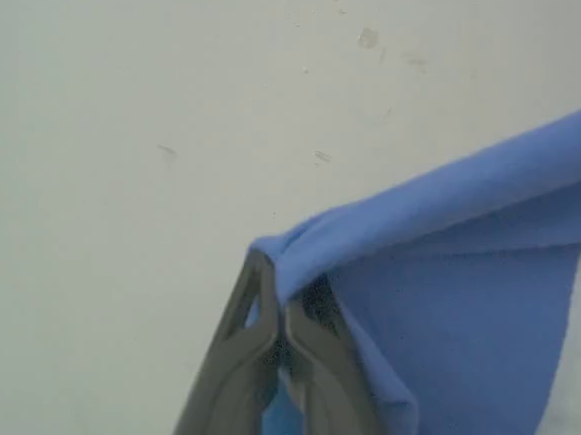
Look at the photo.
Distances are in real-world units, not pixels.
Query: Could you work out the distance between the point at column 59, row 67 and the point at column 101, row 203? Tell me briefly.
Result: roughly 107 mm
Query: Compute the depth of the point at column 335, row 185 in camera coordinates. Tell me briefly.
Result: 409 mm from the camera.
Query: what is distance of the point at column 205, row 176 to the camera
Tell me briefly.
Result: Maybe 385 mm.
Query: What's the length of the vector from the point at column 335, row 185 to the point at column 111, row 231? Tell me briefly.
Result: I'd say 180 mm.
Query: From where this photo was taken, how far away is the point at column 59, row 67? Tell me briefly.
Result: 363 mm.
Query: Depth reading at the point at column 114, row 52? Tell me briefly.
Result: The point at column 114, row 52 sits about 365 mm away.
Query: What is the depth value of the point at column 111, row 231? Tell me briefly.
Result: Close to 382 mm.
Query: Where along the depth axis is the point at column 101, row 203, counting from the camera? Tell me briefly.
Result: Maybe 375 mm.
